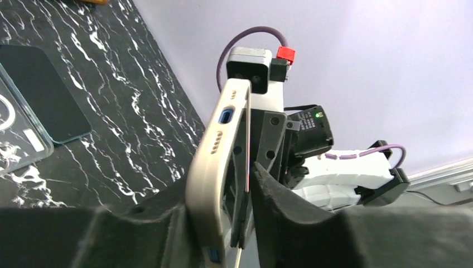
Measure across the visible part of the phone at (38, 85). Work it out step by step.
Physical size ≈ 14.4 cm
Opposite edges: (13, 45), (73, 139)
Size in pixels = sqrt((73 - 13)^2 + (139 - 45)^2) = 112 px
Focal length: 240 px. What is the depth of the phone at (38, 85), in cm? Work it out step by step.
Distance from the camera = focal length * physical size / size in pixels = 240 * 14.4 / 112 = 30.9 cm
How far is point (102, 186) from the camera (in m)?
0.363
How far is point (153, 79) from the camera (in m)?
0.605
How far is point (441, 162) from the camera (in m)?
0.693
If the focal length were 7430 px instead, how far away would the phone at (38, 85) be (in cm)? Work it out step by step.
Distance from the camera = focal length * physical size / size in pixels = 7430 * 14.4 / 112 = 955.3 cm
